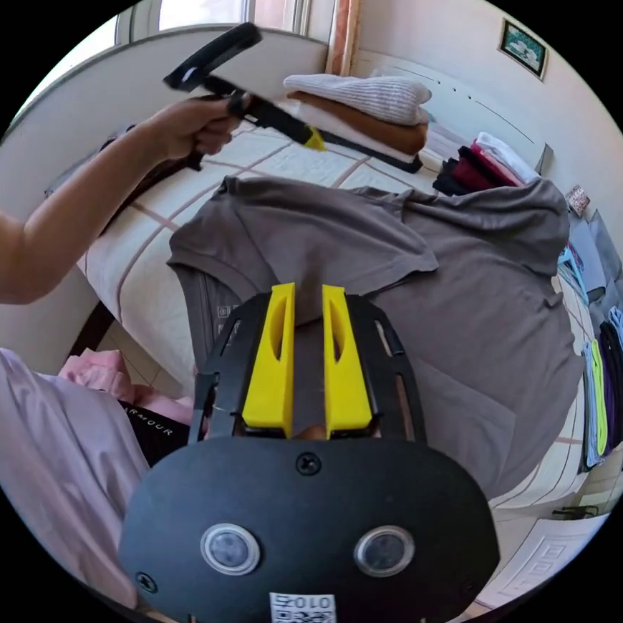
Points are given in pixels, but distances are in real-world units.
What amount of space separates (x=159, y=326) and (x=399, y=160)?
563 millimetres

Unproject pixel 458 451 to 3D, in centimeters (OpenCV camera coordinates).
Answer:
(15.1, 14.3, 14.1)

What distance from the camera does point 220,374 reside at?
0.071 metres

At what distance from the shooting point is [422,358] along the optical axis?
0.179m

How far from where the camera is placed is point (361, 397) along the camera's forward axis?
65 mm

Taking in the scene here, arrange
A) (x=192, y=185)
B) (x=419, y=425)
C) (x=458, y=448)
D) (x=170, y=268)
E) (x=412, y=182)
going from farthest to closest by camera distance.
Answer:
(x=412, y=182)
(x=192, y=185)
(x=170, y=268)
(x=458, y=448)
(x=419, y=425)

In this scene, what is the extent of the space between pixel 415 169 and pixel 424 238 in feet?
0.895

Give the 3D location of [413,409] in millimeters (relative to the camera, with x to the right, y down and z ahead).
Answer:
(37, 35, 62)

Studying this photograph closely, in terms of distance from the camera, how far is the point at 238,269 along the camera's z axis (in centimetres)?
20.3

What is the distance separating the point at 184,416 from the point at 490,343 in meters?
0.519

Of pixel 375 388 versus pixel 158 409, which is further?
pixel 158 409

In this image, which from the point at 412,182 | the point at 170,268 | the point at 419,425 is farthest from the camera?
the point at 412,182

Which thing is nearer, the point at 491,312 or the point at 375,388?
the point at 375,388

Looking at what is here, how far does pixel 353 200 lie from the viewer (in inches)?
10.37

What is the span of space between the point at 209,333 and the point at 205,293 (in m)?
0.044

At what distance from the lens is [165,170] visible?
29.3cm

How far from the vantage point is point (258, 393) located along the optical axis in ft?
0.217

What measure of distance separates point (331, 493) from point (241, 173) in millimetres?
435

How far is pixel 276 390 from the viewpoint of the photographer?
67mm

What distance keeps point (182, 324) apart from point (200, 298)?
1.47 inches

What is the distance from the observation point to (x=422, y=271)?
0.231 metres

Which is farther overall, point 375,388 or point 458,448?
point 458,448

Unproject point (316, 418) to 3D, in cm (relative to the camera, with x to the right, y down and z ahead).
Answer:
(0.4, 9.0, 15.4)
